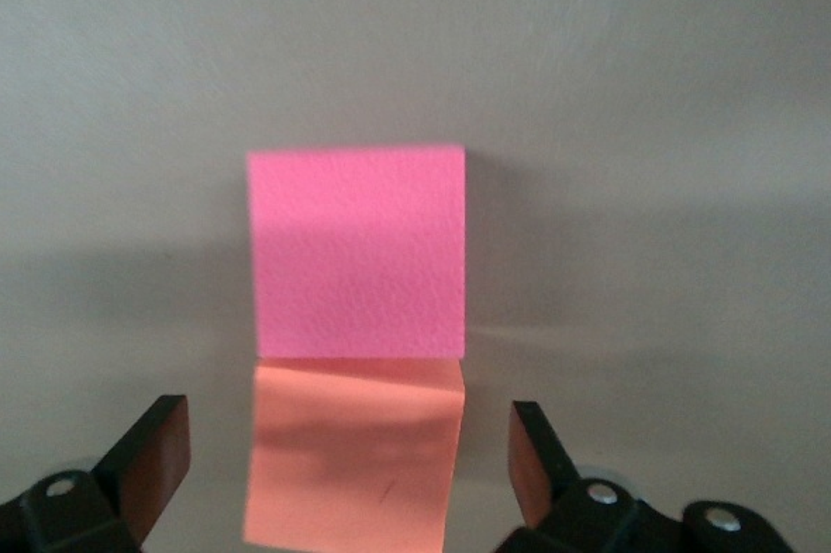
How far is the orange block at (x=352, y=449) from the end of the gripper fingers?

0.9 centimeters

